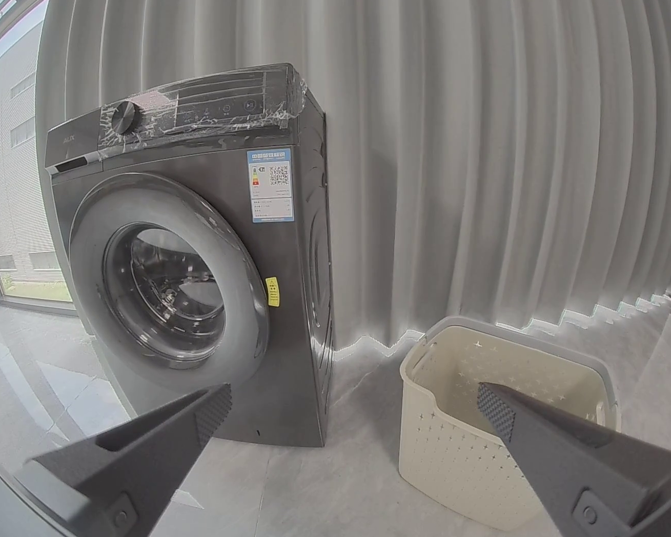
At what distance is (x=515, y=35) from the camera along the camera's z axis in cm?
55.2

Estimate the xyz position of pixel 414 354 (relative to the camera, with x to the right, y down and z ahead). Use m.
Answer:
(0.148, 0.164, 0.482)

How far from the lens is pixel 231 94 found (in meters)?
0.33

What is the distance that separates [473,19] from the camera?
21.50 inches

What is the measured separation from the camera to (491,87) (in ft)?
2.14

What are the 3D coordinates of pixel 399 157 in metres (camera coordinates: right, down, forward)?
(0.188, -0.329, 0.737)

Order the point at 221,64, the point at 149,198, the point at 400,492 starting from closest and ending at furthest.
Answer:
the point at 149,198 → the point at 400,492 → the point at 221,64

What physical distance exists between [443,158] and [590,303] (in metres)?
0.99

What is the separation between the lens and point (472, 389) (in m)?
0.59

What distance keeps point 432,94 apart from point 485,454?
0.93 m

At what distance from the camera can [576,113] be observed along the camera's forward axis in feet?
2.07

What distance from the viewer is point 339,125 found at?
0.73 m

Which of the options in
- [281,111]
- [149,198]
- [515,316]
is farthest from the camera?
[515,316]

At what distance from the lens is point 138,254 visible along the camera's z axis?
1.712 feet

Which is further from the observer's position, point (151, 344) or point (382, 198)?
point (382, 198)

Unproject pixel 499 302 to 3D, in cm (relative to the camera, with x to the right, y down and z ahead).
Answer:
(62.9, 14.0, 91.7)

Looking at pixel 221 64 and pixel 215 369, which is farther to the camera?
pixel 221 64

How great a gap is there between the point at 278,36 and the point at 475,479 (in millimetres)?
1206

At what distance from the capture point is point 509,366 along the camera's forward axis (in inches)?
20.05

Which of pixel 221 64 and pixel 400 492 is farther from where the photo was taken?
pixel 221 64

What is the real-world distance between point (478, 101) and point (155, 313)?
1.09m

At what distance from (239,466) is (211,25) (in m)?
1.29

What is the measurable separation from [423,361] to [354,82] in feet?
2.54
